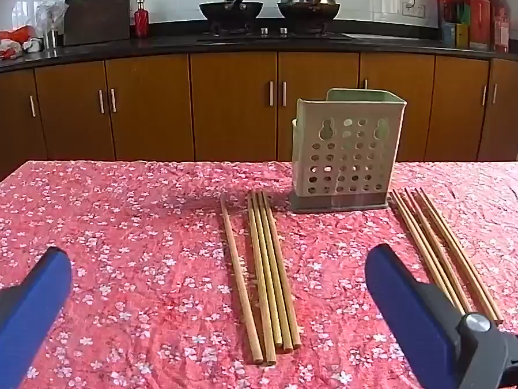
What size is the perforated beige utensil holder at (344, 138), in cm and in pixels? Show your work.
True span ≈ 15.6 cm
Edge pixels: (346, 210), (350, 89)
Span in the image = √((350 − 346)² + (210 − 89)²) = 121 px
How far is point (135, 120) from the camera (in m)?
1.595
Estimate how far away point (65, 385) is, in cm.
20.1
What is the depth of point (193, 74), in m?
1.518
